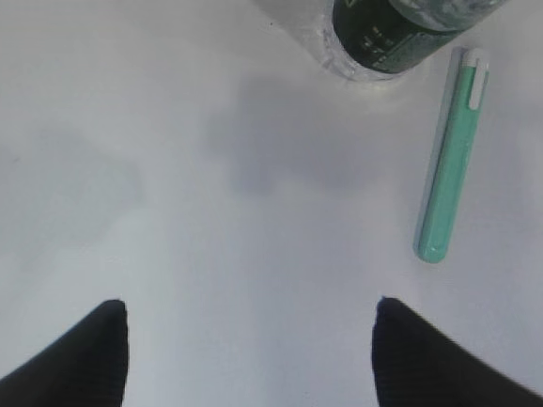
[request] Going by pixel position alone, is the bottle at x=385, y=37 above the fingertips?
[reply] Yes.
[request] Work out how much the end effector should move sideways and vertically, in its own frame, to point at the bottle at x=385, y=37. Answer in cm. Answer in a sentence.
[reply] In the gripper frame, pointing the fingers straight at the bottle at x=385, y=37 calls for a shift of 6.1 cm right and 7.3 cm up.
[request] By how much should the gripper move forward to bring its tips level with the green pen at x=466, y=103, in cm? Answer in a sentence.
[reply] Only counting the approach direction, the green pen at x=466, y=103 is forward of the fingertip plane by 17.5 cm.
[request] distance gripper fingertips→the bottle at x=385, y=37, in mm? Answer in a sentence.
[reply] From the fingertips, the distance to the bottle at x=385, y=37 comes to 156 mm.
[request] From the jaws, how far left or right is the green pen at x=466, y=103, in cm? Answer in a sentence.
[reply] In the left-right direction, the green pen at x=466, y=103 is displaced from the claw by 12.5 cm right.
